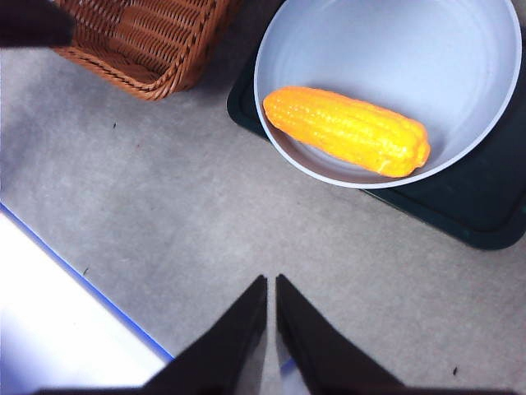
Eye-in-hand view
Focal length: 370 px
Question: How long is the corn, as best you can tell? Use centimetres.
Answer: Approximately 13.5 cm

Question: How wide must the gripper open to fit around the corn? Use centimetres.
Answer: Approximately 4.4 cm

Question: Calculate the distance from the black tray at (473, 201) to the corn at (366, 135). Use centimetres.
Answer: Approximately 9.5 cm

